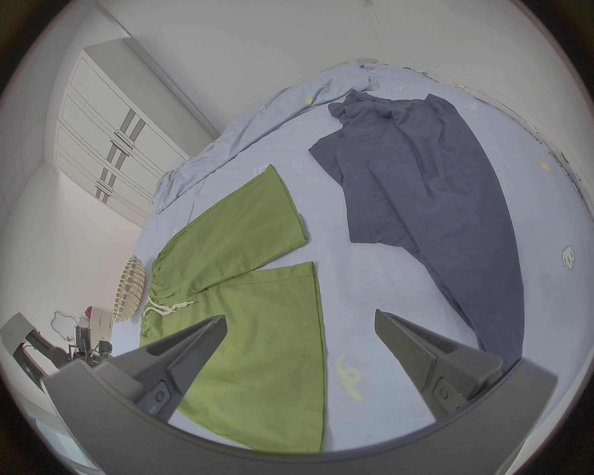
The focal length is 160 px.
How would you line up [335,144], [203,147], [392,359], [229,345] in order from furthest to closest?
[203,147], [335,144], [229,345], [392,359]

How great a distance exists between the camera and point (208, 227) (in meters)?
0.372

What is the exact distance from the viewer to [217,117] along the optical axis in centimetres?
123.2

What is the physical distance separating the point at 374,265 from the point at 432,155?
0.214 meters

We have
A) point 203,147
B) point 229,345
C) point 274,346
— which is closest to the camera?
point 274,346

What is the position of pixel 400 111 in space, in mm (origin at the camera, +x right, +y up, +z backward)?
(227, 274, -252)

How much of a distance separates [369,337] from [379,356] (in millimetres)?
23

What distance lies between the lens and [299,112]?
51.1cm

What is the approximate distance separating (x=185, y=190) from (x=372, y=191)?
836 millimetres

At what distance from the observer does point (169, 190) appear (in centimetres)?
79.4

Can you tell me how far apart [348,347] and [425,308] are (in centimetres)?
9.2

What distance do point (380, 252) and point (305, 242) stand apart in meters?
0.104

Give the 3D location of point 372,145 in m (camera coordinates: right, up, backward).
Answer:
(0.140, 0.169, -0.251)

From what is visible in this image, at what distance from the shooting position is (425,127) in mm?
222

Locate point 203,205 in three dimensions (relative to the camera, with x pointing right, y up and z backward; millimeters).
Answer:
(-308, 108, -481)

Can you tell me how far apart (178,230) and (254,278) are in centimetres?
45.3

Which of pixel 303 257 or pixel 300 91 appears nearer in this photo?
pixel 303 257

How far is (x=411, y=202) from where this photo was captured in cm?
17.4

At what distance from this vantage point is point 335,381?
13.4cm

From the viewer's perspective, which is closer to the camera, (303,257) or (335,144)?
(303,257)

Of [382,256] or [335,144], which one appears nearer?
[382,256]

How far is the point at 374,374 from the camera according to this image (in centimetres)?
12.1

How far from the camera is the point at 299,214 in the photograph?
0.263 m
